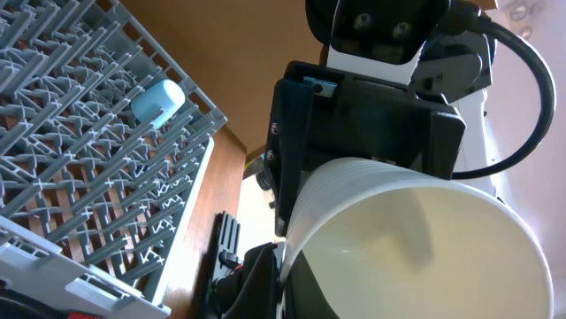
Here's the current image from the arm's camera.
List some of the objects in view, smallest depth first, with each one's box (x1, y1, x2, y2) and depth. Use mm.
1. gray dish rack: [0, 0, 226, 318]; 428 mm
2. light blue cup: [131, 79, 186, 128]; 552 mm

